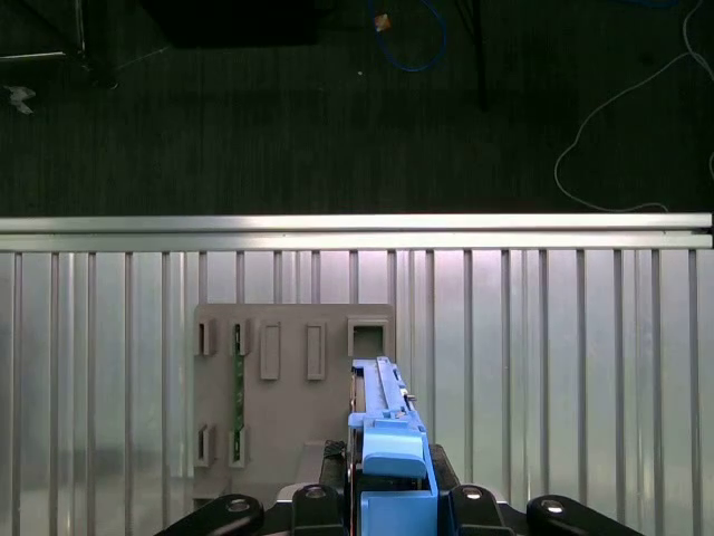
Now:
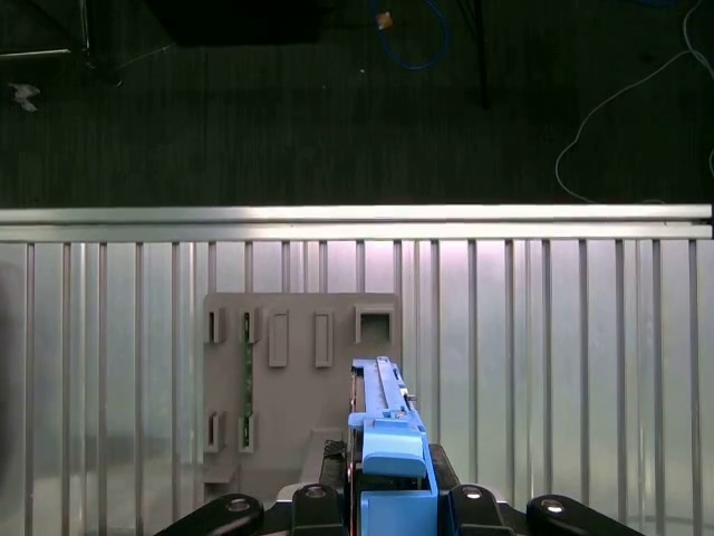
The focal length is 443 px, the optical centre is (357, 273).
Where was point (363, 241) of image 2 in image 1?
[356, 251]
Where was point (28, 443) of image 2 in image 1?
[15, 457]
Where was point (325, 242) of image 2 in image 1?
[318, 252]
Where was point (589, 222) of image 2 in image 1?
[587, 232]
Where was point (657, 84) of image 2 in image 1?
[657, 86]
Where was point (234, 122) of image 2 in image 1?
[231, 125]
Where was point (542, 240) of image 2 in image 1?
[539, 250]
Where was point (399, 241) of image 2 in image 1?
[394, 251]
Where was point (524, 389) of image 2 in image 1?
[521, 401]
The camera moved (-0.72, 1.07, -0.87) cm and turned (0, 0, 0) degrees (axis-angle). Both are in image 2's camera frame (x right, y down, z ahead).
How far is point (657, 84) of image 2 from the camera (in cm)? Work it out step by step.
Same point in image 1: (657, 86)
Lens distortion: small
Corrected for the turn = (657, 86) rotated by (0, 0, 0) degrees = (657, 86)
Disparity in y = 86 - 84 = 2 px, too small to triangulate
Estimated depth ≈ 128.9 cm
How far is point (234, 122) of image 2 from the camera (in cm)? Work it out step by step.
Same point in image 1: (231, 125)
Lens distortion: small
Corrected for the turn = (231, 125) rotated by (0, 0, 0) degrees = (231, 125)
Disparity in x = 231 - 234 = -3 px, too small to triangulate
Estimated depth ≈ 126.9 cm
